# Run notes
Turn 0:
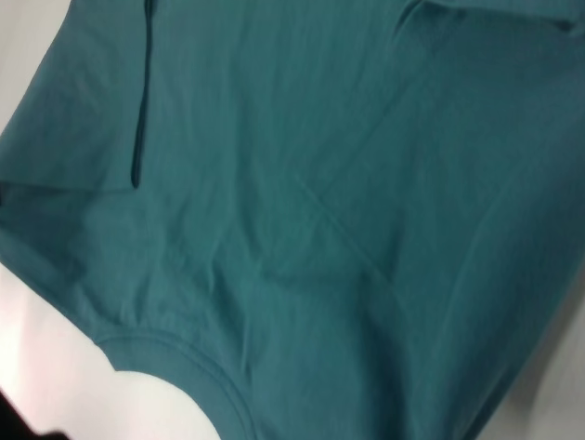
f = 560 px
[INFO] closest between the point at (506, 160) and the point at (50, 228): The point at (506, 160).
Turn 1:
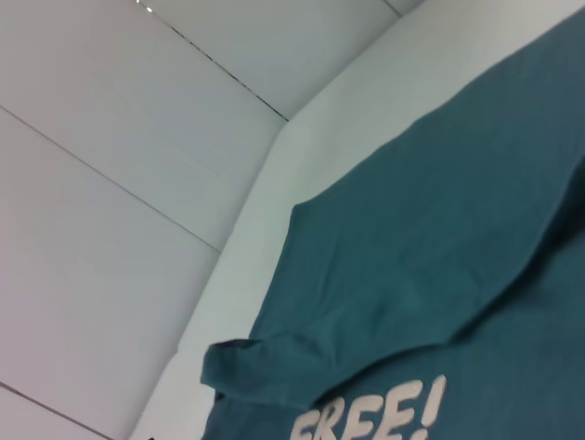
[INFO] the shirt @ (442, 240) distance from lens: 468 millimeters.
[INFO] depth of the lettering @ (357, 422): 416 millimeters.
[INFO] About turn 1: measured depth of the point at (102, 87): 1075 millimeters.
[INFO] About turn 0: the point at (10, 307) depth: 593 millimeters.
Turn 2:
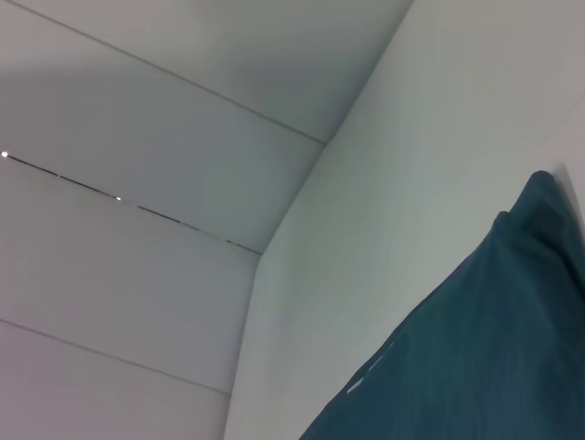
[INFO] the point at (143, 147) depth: 1220 millimeters.
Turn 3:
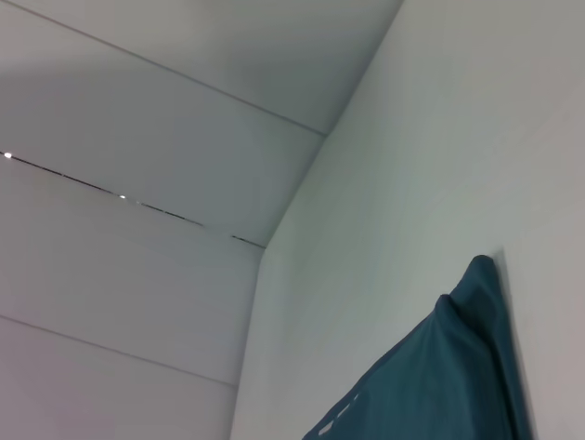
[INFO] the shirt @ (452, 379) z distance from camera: 410 millimeters.
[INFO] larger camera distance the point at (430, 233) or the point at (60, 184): The point at (60, 184).
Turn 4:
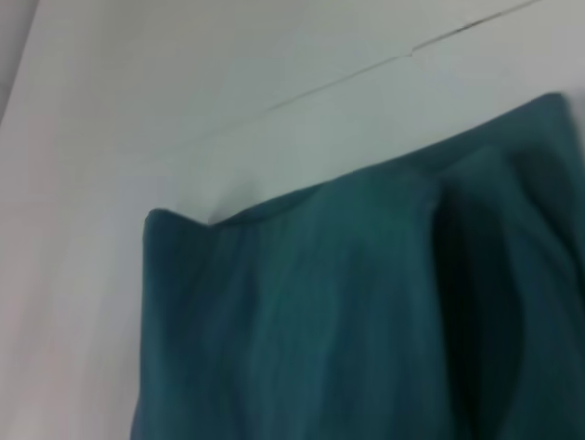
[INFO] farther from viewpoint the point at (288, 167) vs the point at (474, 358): The point at (288, 167).
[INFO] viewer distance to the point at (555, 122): 257 millimeters.
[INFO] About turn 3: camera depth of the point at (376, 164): 777 millimeters.
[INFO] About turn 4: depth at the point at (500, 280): 233 millimeters.
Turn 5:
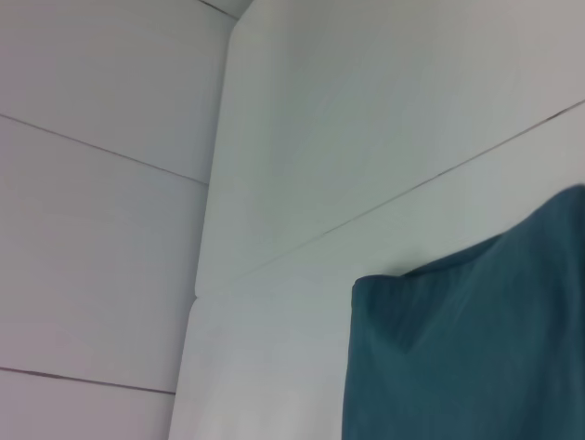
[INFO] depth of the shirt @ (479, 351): 403 millimeters.
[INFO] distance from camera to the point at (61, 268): 897 millimeters.
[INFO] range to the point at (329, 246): 622 millimeters.
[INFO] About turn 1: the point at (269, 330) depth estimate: 655 millimeters.
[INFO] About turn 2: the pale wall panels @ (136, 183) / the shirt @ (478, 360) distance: 1035 millimeters.
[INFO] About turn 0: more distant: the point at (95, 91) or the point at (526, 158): The point at (95, 91).
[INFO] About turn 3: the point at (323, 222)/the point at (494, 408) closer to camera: The point at (494, 408).
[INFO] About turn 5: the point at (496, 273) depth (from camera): 409 millimeters.
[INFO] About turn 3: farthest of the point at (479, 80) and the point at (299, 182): The point at (299, 182).
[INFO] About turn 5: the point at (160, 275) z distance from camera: 971 millimeters.
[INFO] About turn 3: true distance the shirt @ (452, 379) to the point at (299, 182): 867 millimeters.
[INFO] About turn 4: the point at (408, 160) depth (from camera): 303 millimeters.
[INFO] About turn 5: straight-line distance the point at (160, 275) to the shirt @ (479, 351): 673 millimeters.
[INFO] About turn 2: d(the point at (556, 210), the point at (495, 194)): 87 millimeters.
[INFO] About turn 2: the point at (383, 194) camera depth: 719 millimeters.
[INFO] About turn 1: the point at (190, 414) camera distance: 717 millimeters.
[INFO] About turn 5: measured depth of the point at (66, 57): 990 millimeters.
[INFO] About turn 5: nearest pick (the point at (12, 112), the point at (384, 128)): The point at (384, 128).
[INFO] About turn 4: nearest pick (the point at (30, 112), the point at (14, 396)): The point at (14, 396).
